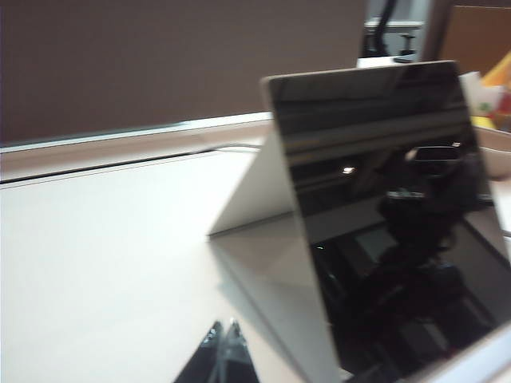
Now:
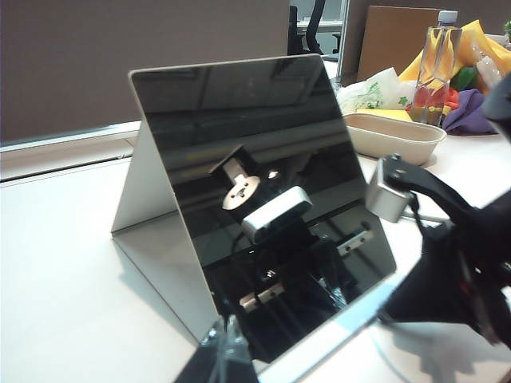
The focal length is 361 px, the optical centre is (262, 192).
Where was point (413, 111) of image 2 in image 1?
[497, 118]
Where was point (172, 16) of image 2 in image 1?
[249, 15]
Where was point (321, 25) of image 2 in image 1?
[388, 25]
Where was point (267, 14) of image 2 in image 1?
[342, 14]
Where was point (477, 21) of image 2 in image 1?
out of view
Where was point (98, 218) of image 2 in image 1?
[172, 210]
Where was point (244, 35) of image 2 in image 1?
[317, 35]
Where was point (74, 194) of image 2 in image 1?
[150, 186]
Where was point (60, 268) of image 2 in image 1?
[138, 256]
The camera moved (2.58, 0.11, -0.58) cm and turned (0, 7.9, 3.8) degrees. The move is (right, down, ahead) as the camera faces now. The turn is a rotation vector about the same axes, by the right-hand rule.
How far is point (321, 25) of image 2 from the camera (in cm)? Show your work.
In image 1: (388, 25)
Lens distortion: small
With the camera's turn undone = (388, 25) rotated by (0, -7.9, -3.8) degrees = (324, 25)
Parallax in x = 324 − 321 = 3 px, too small to triangulate
Depth by eye ≈ 341.8 cm
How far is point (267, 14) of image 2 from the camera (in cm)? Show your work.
In image 1: (342, 14)
Lens distortion: small
With the camera's turn undone = (342, 14) rotated by (0, -7.9, -3.8) degrees = (279, 14)
Parallax in x = 279 − 267 = 12 px
Pixels from centre = 279 − 262 = 17 px
Depth = (focal length × move right − pixels from centre × move ahead) ÷ parallax = (361 × 2.58 − 17 × (-0.58)) ÷ 12 = (931.38 − (-9.86)) ÷ 12 = 941.24 ÷ 12 = 78.4 cm
